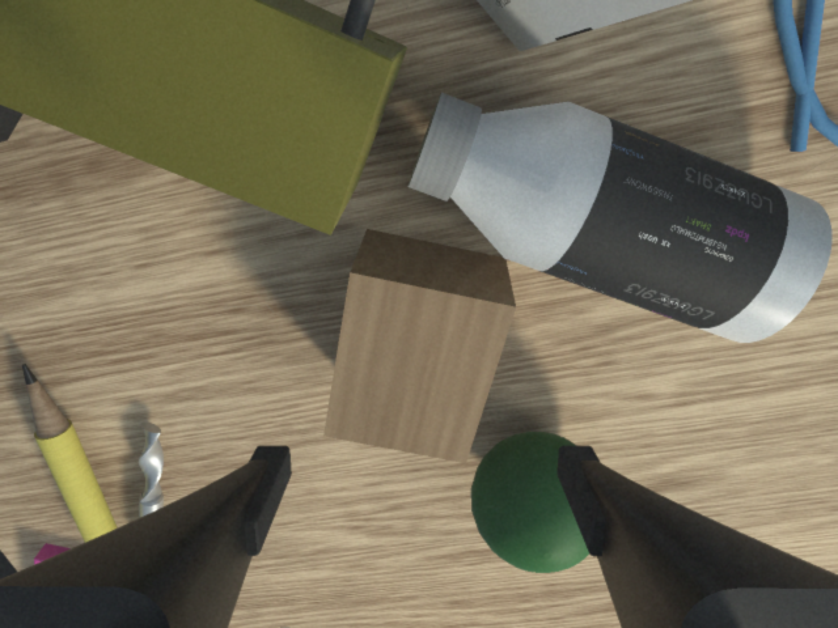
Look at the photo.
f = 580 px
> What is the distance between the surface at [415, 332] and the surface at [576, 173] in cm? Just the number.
7.2
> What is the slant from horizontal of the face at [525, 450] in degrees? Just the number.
89
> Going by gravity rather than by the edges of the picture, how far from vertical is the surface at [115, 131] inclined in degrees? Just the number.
90
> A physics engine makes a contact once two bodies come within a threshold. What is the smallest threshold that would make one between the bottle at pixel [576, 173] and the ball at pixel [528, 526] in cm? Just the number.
6.8
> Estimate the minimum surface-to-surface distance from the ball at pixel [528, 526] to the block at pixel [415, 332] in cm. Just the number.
1.6
